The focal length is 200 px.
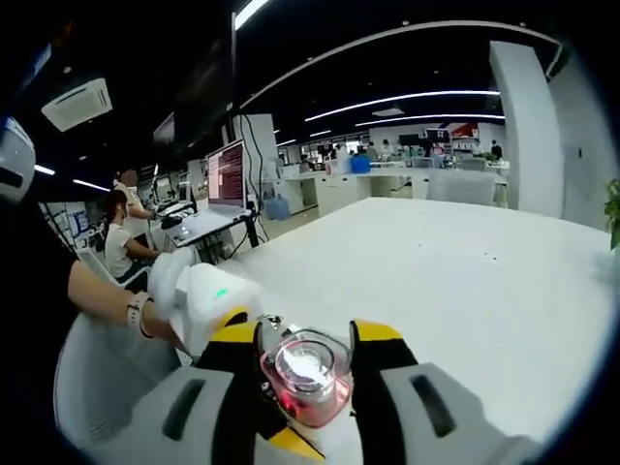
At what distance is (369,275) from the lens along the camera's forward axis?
423 mm

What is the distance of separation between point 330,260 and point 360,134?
5411mm

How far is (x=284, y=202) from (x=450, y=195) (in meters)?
2.928

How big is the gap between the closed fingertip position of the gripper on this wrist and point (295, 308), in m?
0.252

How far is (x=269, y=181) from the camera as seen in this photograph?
3832mm

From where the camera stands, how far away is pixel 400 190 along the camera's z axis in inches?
144.79

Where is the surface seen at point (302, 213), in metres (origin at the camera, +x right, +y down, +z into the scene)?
(-0.101, -0.354, 3.854)

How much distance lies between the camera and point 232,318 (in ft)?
0.400

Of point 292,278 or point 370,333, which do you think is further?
point 292,278

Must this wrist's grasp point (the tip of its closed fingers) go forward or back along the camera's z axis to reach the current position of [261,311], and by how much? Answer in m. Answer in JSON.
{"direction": "forward", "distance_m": 0.024}

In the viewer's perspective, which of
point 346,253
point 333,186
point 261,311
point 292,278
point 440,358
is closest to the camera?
point 261,311

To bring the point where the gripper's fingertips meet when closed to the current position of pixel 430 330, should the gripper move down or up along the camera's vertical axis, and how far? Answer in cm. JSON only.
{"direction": "down", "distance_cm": 9.4}

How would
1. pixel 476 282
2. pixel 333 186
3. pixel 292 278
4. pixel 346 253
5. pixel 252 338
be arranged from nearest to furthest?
pixel 252 338
pixel 476 282
pixel 292 278
pixel 346 253
pixel 333 186

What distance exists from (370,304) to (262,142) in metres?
4.322

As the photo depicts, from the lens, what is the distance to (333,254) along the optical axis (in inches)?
21.76

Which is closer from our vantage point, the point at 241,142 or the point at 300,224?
the point at 241,142

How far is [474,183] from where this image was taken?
87.1cm

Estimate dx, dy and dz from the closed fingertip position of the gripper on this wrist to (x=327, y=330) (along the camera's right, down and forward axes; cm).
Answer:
(2.0, 10.1, 16.9)

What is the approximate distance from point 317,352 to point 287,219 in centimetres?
360.5

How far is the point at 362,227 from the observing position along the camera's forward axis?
0.718 meters

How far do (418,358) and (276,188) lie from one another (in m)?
3.790

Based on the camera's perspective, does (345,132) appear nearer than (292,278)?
No

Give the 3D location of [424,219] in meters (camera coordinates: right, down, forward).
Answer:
(0.440, -0.049, 0.681)

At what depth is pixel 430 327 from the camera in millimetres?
247

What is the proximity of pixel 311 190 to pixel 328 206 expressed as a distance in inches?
36.58

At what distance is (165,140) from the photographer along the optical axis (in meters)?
1.240

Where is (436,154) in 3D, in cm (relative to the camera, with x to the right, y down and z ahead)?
(211.1, -128.1, 270.4)
